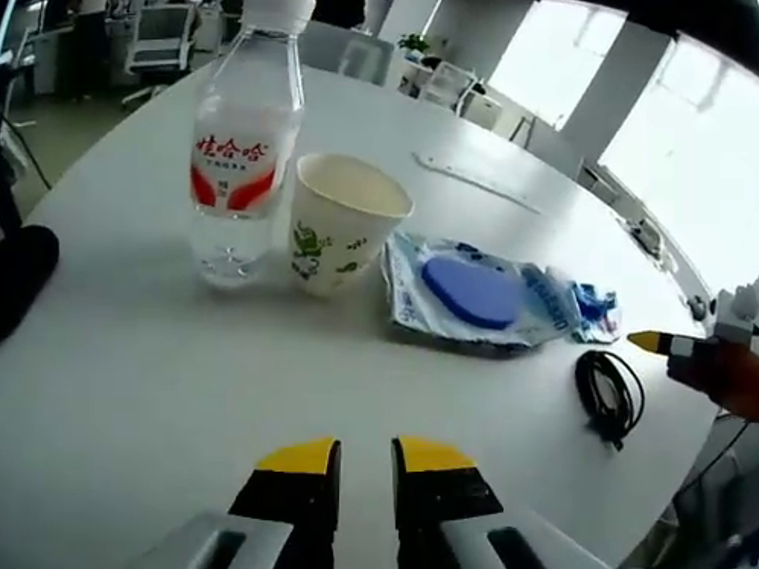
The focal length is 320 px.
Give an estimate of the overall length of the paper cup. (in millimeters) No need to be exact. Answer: 86
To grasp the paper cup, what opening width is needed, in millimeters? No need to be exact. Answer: 58
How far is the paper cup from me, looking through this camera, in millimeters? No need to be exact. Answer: 187
